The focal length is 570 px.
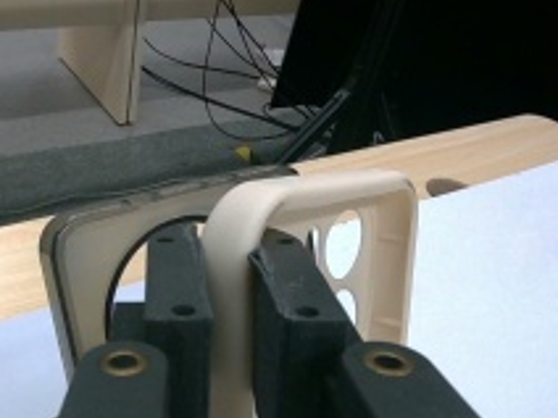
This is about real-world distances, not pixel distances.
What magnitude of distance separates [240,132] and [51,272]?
1.745 meters

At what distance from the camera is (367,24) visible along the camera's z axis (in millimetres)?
1488

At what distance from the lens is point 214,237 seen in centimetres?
10.5

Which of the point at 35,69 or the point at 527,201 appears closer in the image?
the point at 527,201

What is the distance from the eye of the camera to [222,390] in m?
0.099

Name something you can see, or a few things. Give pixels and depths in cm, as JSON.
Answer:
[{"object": "cream phone case", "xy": [235, 248], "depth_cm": 10.2}]

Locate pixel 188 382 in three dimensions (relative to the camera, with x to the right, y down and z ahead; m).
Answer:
(-0.013, 0.025, 0.079)

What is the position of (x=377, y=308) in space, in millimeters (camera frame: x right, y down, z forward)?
(30, 31, 185)

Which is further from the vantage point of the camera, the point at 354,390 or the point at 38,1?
the point at 38,1

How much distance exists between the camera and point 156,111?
1.856 meters

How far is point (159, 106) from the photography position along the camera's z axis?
6.173 feet

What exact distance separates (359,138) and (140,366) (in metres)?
1.559

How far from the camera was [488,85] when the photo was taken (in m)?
1.327

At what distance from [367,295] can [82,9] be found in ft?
4.913

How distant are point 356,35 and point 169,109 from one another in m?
0.672

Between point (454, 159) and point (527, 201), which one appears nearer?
point (527, 201)

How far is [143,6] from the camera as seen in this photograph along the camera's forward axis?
5.046 ft

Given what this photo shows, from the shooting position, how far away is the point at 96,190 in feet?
4.754
